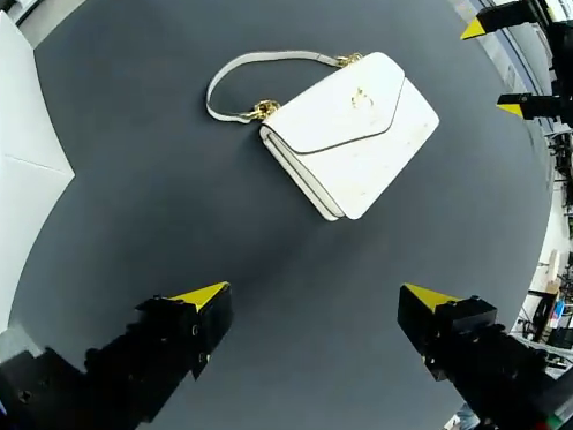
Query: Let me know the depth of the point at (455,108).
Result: 35.8 cm
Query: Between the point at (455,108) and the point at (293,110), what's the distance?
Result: 36.0 cm
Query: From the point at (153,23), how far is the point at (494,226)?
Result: 73.3 cm
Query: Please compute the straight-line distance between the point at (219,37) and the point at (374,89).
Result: 21.6 cm
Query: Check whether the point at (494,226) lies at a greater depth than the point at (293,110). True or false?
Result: true
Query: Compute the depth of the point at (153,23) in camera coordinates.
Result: 23.0 cm
